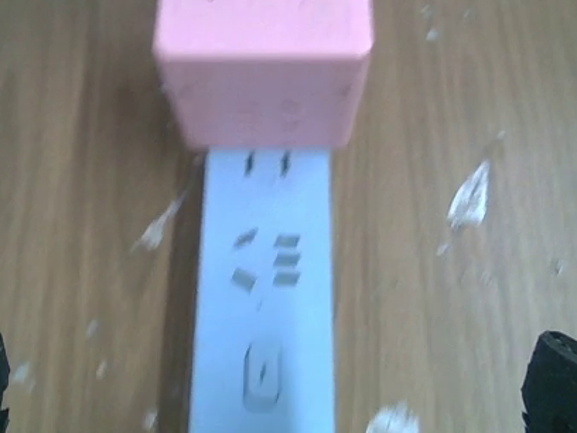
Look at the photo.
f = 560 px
Is the pink cube-shaped plastic plug offset from the gripper's forward axis by at most 30 mm? Reply YES or NO.
Answer:
NO
Compared with the pink cube-shaped plastic plug, is the socket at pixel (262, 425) down or up in the picture?
Answer:
down
